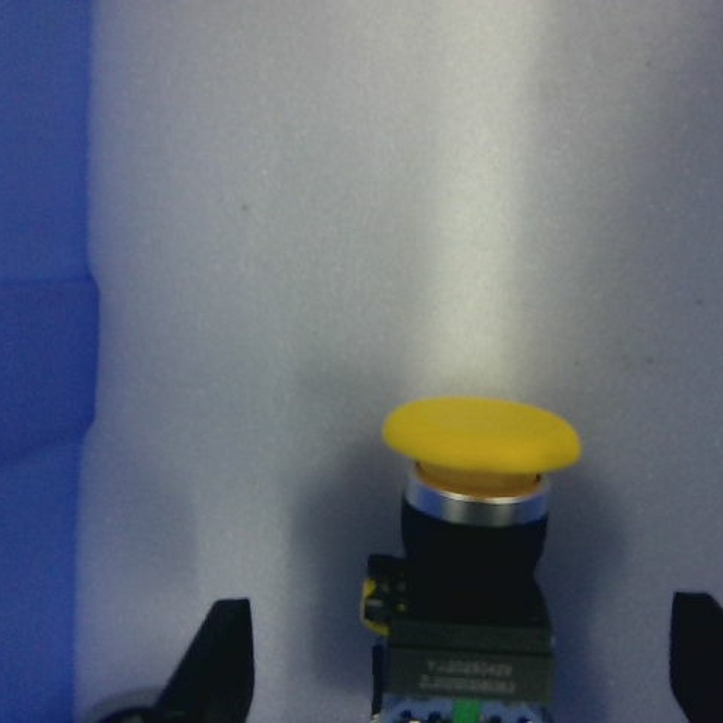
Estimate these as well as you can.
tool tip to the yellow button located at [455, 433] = 5 cm.
